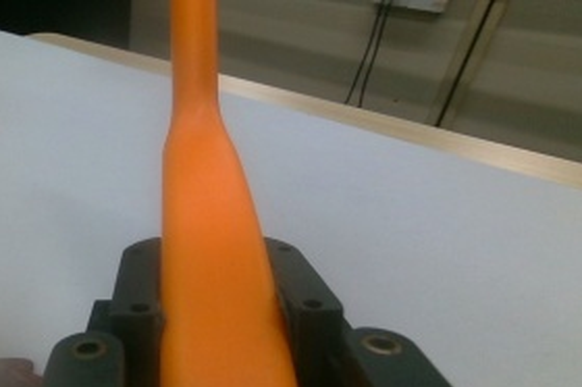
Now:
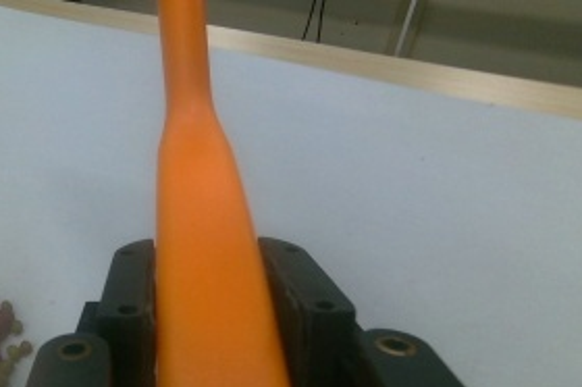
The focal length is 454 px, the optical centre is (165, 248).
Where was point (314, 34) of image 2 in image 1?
[356, 102]
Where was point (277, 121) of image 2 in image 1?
[410, 203]
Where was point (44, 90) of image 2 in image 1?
[147, 141]
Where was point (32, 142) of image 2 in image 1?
[144, 198]
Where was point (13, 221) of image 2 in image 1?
hidden
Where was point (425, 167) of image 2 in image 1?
out of view
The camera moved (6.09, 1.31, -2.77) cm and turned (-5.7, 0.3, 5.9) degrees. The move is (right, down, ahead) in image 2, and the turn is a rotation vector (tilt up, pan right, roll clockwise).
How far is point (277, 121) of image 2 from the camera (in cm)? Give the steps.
Match in image 1: (410, 203)
Lens distortion: small
Without the rotation = (410, 203) rotated by (5.7, -0.3, -5.9) degrees = (403, 132)
Parallax in x = 403 − 277 = 126 px
Pixels from centre = 403 − 165 = 238 px
Depth = (focal length × move right − pixels from centre × move ahead) ÷ parallax = (454 × 6.09 − 238 × (-2.77)) ÷ 126 = (2764.86 − (-659.26)) ÷ 126 = 3424.12 ÷ 126 = 27.2 cm
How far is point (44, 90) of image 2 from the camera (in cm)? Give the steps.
Match in image 1: (147, 141)
Lens distortion: small
Without the rotation = (147, 141) rotated by (5.7, -0.3, -5.9) degrees = (130, 95)
Parallax in x = 130 − 44 = 86 px
Pixels from centre = 130 − 165 = -35 px
Depth = (focal length × move right − pixels from centre × move ahead) ÷ parallax = (454 × 6.09 − (-35) × (-2.77)) ÷ 86 = (2764.86 − 96.95) ÷ 86 = 2667.91 ÷ 86 = 31.0 cm
